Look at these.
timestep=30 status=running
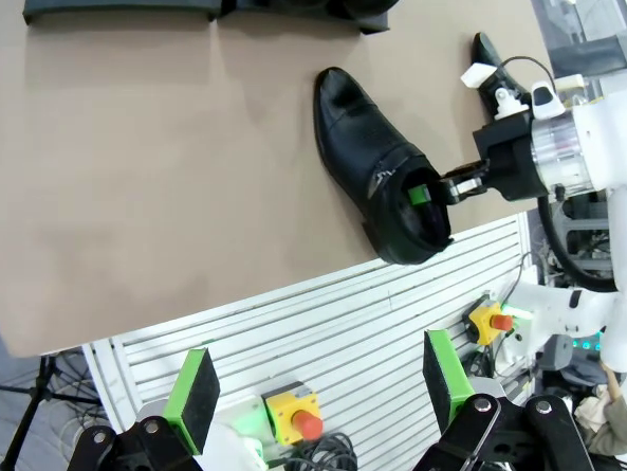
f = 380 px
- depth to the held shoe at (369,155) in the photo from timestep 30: 17.3 in
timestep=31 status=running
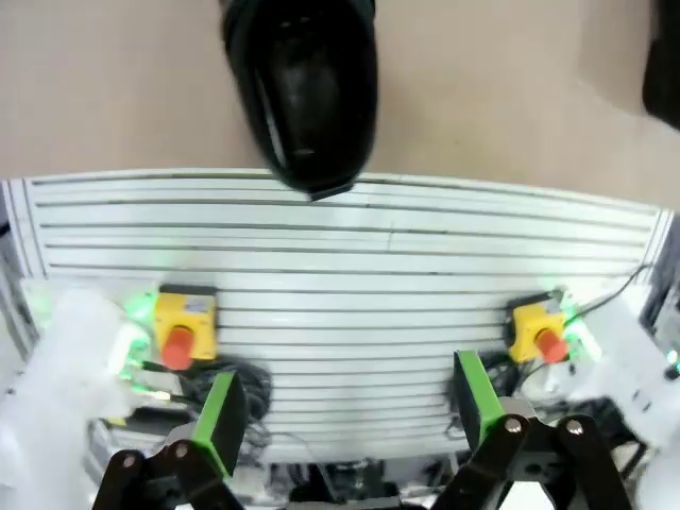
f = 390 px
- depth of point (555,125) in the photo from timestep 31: 11.0 in
